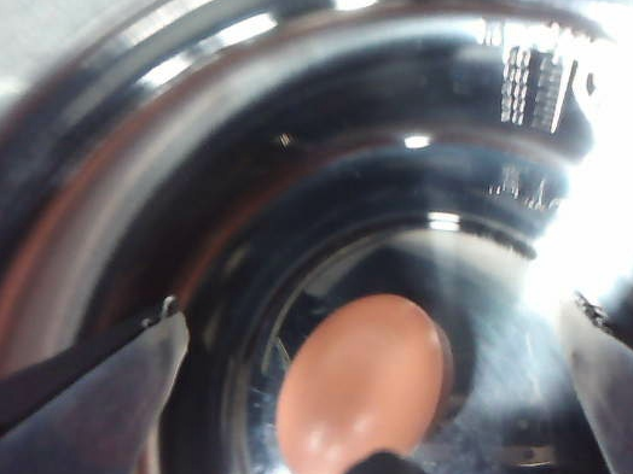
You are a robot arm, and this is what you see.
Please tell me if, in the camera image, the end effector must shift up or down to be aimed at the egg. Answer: Down.
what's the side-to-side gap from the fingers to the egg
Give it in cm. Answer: 0.3 cm to the left.
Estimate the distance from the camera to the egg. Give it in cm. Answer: Roughly 14.1 cm.
